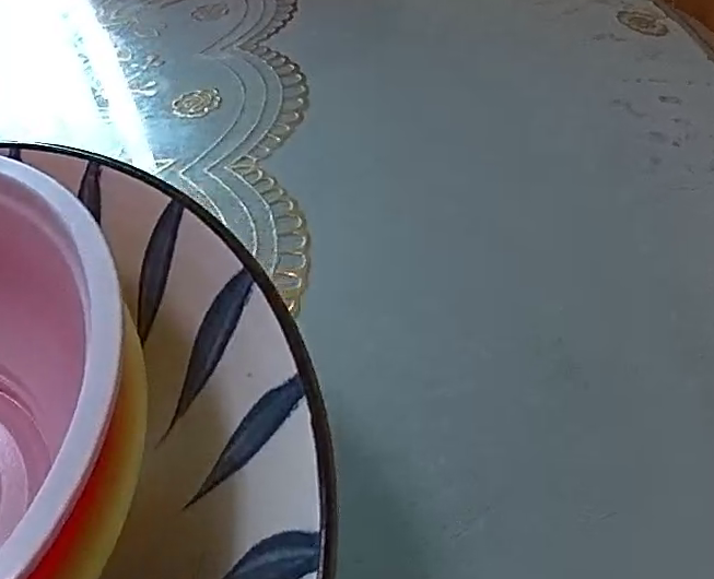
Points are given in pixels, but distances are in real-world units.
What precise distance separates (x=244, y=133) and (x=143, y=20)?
0.468ft

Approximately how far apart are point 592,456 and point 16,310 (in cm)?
13.1

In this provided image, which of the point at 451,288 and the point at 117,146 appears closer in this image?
the point at 451,288

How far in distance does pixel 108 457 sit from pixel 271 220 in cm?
13.5

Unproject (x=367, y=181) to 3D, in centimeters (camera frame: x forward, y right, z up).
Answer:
(21.8, 0.5, 3.5)

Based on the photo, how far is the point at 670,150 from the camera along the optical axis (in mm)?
229

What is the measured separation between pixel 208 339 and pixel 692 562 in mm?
117

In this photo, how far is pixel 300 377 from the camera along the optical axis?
9.6cm

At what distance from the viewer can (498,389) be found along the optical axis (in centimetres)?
16.3

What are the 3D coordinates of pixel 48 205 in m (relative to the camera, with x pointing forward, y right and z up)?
(0.105, -0.051, 0.016)

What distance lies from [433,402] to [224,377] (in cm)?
7.2

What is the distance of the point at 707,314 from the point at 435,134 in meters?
0.109

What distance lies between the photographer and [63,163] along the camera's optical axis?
13.2 cm

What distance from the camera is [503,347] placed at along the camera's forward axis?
0.563 feet

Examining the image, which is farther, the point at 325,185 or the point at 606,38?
the point at 606,38

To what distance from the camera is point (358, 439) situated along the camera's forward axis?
15.5 centimetres

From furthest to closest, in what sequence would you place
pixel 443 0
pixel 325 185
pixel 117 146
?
pixel 443 0
pixel 117 146
pixel 325 185

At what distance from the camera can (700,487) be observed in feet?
0.468

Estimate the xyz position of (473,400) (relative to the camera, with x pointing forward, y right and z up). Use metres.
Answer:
(0.161, 0.029, -0.026)

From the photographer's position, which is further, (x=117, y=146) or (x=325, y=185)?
(x=117, y=146)

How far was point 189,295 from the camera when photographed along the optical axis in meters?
0.112

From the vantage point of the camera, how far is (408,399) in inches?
6.36

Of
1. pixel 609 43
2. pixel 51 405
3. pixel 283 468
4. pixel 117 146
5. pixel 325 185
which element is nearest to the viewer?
pixel 283 468
